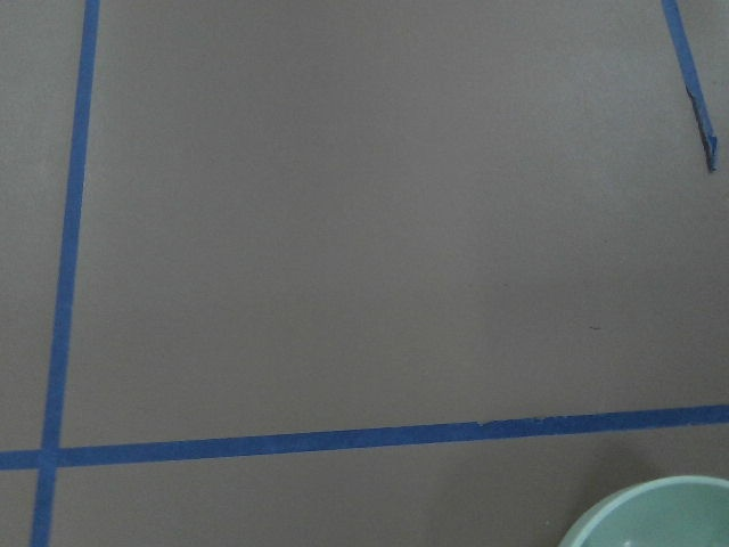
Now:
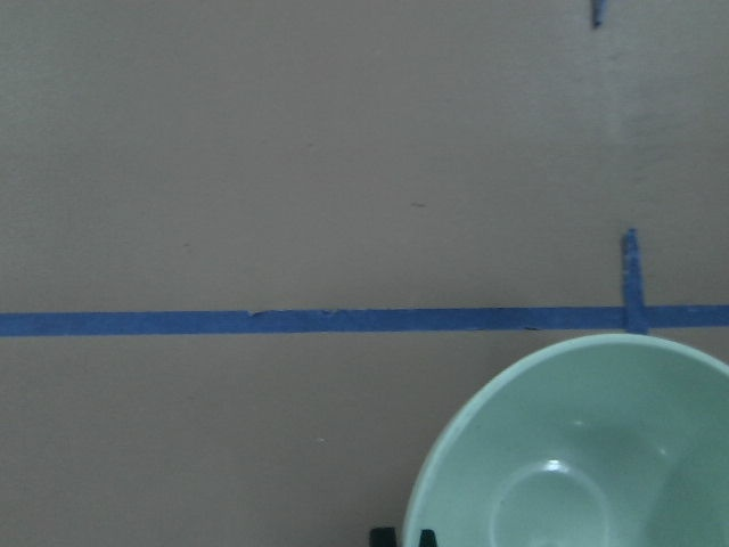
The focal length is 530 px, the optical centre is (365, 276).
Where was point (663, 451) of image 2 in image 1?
out of view
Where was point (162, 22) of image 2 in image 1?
[303, 102]
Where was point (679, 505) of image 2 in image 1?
out of view
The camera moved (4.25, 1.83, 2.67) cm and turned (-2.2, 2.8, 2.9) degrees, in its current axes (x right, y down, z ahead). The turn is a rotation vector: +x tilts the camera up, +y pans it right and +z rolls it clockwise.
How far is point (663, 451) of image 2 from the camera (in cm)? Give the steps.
Same point in image 1: out of view, so can't triangulate
Depth by eye ≈ 19.5 cm
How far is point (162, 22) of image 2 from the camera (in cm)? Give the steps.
Same point in image 1: (303, 102)
Lens distortion: small
Without the rotation = (303, 102) rotated by (2.2, -2.8, -2.9) degrees = (266, 82)
Disparity in x = 266 - 162 = 104 px
Pixels from centre = 266 - 365 = -99 px
Depth = (focal length * move right - pixels from centre * move ahead) / disparity = (530 * 4.25 - (-99) * 2.67) / 104 = (2252.5 - (-264.33)) / 104 = 2516.83 / 104 = 24.2 cm
